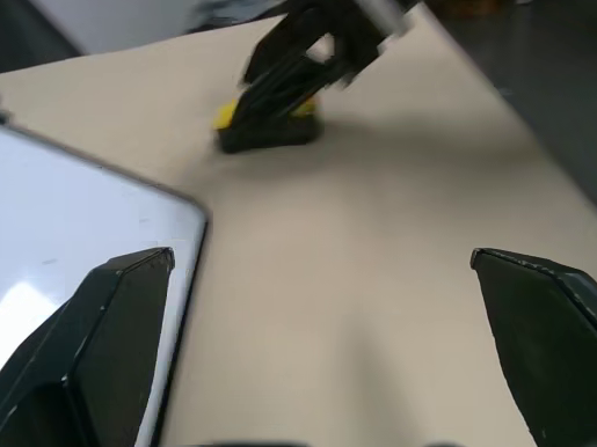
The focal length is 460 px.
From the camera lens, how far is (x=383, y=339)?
172 mm

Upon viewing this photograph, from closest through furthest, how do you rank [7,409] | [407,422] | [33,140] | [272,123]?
1. [7,409]
2. [407,422]
3. [33,140]
4. [272,123]

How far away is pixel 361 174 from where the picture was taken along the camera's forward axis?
0.258 meters

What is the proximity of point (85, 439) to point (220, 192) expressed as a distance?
209mm

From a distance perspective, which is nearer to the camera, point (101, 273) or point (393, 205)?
point (101, 273)

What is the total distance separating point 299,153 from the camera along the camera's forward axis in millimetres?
284

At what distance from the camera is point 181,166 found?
0.967 feet

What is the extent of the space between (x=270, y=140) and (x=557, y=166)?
0.538ft

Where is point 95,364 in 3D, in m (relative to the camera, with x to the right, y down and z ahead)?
(-0.028, 0.020, 0.063)

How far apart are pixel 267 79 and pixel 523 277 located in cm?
21.0

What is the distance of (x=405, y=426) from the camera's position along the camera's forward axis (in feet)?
0.479

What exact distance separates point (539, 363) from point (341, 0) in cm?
20.4

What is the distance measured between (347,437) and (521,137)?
20.6cm

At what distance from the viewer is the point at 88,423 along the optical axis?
6.1 centimetres

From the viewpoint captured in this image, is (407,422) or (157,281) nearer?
(157,281)

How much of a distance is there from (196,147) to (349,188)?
0.390 ft

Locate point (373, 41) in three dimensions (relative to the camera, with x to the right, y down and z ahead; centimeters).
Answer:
(4.0, -9.7, 24.4)

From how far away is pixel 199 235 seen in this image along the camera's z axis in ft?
0.759

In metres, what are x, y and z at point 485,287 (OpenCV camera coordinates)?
(0.040, 0.014, 0.099)

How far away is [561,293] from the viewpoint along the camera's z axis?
7.2 cm

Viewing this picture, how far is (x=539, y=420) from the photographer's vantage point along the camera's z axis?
0.078 metres

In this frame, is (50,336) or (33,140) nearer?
(50,336)

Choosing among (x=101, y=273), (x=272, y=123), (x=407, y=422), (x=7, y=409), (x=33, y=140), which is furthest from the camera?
(x=272, y=123)
